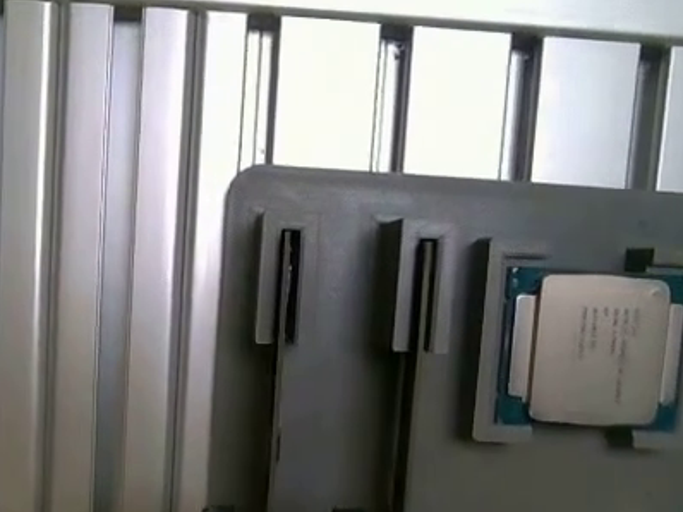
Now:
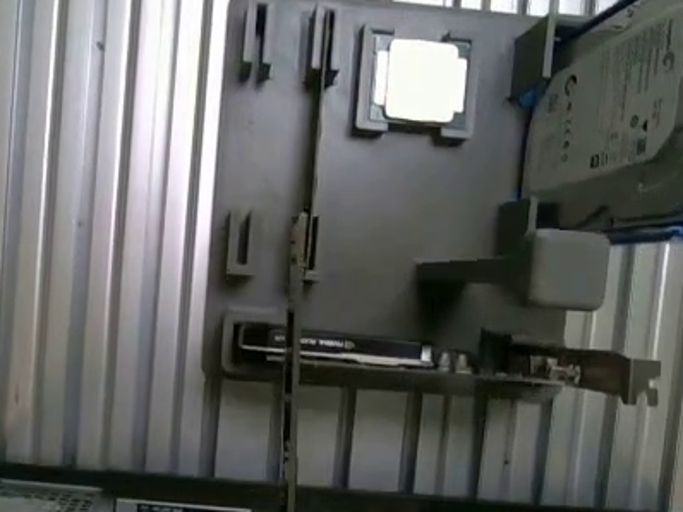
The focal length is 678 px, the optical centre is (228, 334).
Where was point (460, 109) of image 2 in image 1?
[670, 397]
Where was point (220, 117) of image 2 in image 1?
[213, 403]
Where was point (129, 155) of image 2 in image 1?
[47, 473]
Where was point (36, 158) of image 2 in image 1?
out of view
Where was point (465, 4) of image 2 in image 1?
[667, 175]
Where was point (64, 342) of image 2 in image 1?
out of view
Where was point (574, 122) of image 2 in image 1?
out of view
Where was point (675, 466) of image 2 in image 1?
out of view
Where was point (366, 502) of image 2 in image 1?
out of view
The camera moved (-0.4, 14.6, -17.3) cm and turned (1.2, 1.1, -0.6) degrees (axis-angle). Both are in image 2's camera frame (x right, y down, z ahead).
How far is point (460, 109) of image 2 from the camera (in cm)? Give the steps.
Match in image 1: (670, 397)
Lens distortion: small
With the camera's turn undone = (670, 397) rotated by (-1.2, -1.1, 0.6) degrees = (652, 415)
Shift in y = 415 − 109 = 306 px
Pixels from centre = 415 − 334 = 81 px
Depth = (focal length × move down − pixels from centre × move ahead) / shift = (678 × 14.6 − 81 × (-17.3)) / 306 = (9898.8 − (-1401.3)) / 306 = 11300.1 / 306 = 36.9 cm
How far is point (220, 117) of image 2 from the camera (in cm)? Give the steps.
Match in image 1: (213, 403)
Lens distortion: small
With the camera's turn undone = (213, 403) rotated by (-1.2, -1.1, 0.6) degrees = (199, 417)
Shift in y = 417 − 117 = 300 px
Pixels from centre = 417 − 334 = 83 px
Depth = (focal length × move down − pixels from centre × move ahead) / shift = (678 × 14.6 − 83 × (-17.3)) / 300 = (9898.8 − (-1435.9)) / 300 = 11334.7 / 300 = 37.8 cm
